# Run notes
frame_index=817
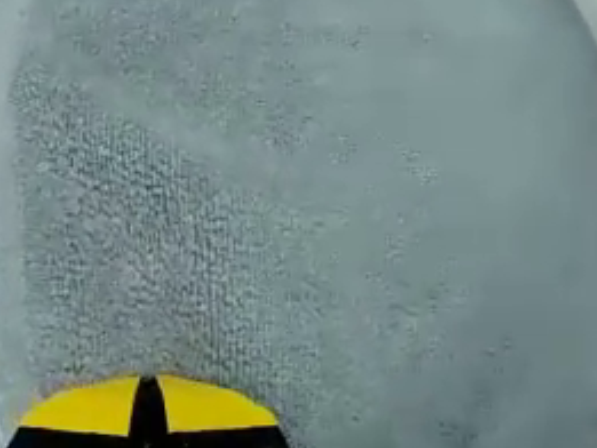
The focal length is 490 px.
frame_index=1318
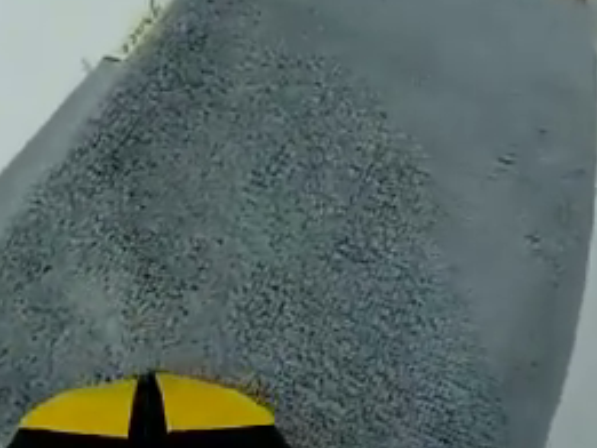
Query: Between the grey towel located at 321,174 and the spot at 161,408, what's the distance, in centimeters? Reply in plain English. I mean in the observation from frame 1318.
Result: 7.6 centimetres or so.
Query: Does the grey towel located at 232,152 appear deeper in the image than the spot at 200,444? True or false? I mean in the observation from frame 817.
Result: true
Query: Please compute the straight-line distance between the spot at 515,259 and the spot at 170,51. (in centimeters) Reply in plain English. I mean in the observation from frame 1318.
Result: My estimate is 12.6 centimetres.
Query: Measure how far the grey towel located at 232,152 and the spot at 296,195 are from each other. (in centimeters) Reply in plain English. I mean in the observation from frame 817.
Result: Approximately 2.3 centimetres.
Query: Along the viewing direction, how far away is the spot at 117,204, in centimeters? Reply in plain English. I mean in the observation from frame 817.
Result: About 12.8 centimetres from the camera.
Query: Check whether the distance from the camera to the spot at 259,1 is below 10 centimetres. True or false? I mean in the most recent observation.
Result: false
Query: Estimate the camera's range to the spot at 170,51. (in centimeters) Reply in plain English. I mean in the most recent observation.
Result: Roughly 14.5 centimetres from the viewpoint.
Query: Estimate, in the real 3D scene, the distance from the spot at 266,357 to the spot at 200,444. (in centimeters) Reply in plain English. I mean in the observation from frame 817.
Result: ~4.7 centimetres
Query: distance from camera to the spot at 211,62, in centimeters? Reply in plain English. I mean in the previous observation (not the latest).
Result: Looks like 15.0 centimetres.
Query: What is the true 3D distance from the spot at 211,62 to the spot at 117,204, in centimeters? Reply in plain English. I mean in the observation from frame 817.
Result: About 5.7 centimetres, straight-line.
